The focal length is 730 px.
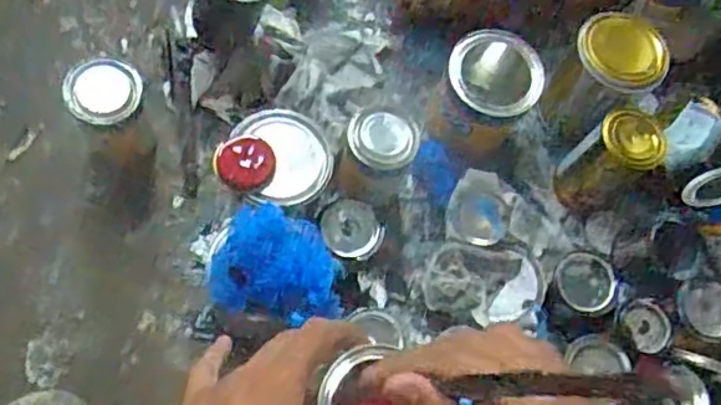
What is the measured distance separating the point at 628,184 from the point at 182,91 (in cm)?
52.8

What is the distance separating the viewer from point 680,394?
2.481 ft

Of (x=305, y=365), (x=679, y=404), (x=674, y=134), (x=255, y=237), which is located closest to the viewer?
(x=305, y=365)

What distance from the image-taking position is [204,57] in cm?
85.8

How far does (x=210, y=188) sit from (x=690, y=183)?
0.541 m

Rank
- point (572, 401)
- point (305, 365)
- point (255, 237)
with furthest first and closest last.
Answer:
point (255, 237), point (305, 365), point (572, 401)

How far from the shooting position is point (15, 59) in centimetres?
85.7

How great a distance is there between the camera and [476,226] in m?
0.809

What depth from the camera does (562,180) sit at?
0.871 meters

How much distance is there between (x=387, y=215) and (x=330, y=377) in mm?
449

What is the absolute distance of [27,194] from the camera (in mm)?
812

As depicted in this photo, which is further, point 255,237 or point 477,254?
point 477,254

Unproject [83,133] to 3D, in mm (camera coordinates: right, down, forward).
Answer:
(-316, -79, 831)

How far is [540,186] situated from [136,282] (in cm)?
47.9

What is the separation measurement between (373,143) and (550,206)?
25.4 centimetres

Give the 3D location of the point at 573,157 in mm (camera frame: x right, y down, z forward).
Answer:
(251, -53, 856)

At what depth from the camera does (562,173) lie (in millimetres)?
868

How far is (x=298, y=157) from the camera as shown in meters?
0.835

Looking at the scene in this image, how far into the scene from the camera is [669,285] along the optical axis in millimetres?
803

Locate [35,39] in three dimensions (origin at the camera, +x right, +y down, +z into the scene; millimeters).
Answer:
(-387, -195, 865)

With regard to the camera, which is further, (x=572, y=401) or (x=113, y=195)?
(x=113, y=195)

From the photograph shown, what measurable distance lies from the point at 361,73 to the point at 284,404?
0.601 m

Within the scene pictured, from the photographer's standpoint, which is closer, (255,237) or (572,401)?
(572,401)
